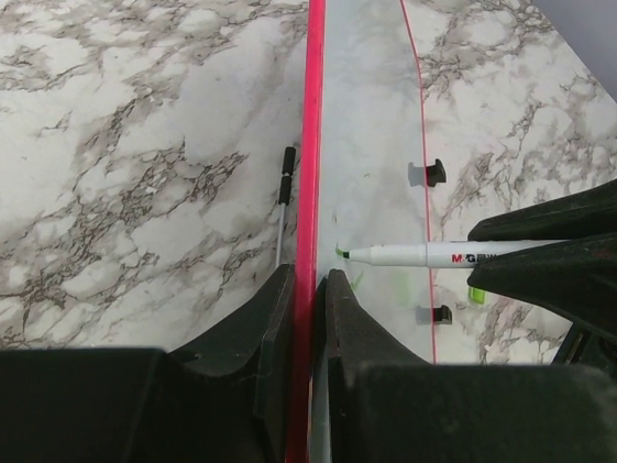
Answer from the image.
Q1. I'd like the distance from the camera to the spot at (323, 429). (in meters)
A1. 0.124

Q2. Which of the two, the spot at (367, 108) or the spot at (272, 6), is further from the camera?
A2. spot at (272, 6)

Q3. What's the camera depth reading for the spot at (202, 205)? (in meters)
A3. 0.374

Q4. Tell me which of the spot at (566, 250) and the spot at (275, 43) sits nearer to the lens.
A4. spot at (566, 250)

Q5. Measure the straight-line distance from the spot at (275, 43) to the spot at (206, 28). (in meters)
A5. 0.071

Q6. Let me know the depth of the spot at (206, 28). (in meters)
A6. 0.425

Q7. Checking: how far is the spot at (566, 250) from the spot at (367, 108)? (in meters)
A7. 0.134

